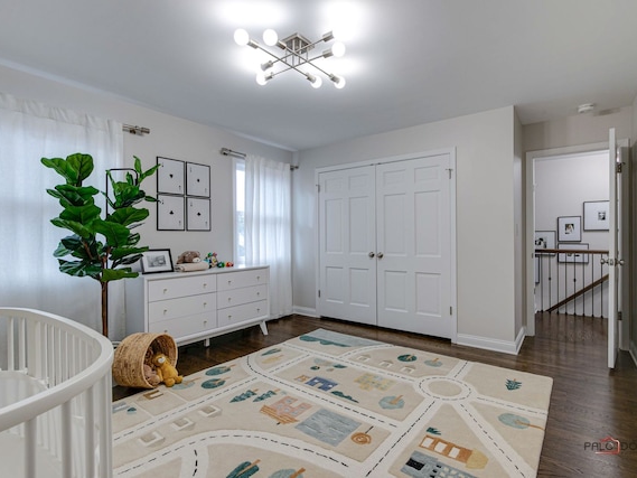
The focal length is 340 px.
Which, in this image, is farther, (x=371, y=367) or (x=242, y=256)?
(x=242, y=256)

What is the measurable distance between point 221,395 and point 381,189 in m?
2.89

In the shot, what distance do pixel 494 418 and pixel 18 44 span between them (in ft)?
13.0

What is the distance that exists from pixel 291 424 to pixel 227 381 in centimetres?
85

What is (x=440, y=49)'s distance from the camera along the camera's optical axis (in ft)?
7.47

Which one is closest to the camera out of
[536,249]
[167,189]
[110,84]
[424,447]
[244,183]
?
[424,447]

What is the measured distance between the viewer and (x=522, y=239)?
149 inches

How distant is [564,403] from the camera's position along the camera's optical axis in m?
2.26

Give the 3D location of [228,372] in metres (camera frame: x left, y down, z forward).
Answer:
(0.75, 1.13, 2.91)

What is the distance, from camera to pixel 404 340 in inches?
148

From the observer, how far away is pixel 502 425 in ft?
6.57

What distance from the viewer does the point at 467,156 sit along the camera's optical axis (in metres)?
3.55

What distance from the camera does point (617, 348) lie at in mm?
3124

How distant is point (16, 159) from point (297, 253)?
10.7ft

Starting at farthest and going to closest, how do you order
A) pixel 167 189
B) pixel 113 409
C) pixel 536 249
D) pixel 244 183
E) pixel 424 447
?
pixel 536 249 → pixel 244 183 → pixel 167 189 → pixel 113 409 → pixel 424 447

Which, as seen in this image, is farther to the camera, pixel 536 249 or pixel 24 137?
pixel 536 249

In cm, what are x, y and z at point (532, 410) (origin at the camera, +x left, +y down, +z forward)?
(-141, 113, 217)

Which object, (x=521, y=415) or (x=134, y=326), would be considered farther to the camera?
(x=134, y=326)

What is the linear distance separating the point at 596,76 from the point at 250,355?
3837 millimetres

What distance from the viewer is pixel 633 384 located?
2.51 meters

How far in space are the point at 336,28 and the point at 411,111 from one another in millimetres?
1617

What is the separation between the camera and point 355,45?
88.5 inches

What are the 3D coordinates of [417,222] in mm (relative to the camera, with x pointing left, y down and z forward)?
(-1168, -200, 3938)
